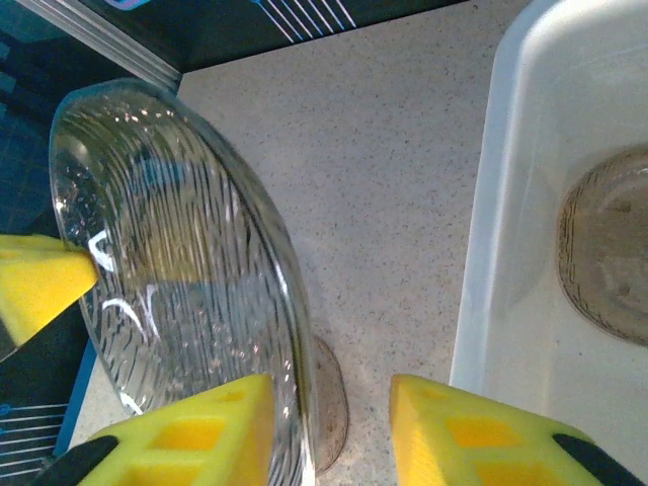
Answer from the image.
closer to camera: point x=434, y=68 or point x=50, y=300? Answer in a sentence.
It's point x=50, y=300.
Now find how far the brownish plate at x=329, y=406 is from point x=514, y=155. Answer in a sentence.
The distance is about 12.2 in.
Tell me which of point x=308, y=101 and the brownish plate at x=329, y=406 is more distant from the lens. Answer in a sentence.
I think point x=308, y=101.
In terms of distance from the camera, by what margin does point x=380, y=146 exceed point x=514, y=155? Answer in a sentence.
Depth difference is 10.2 in.
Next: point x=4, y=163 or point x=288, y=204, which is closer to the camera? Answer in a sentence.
That would be point x=288, y=204.
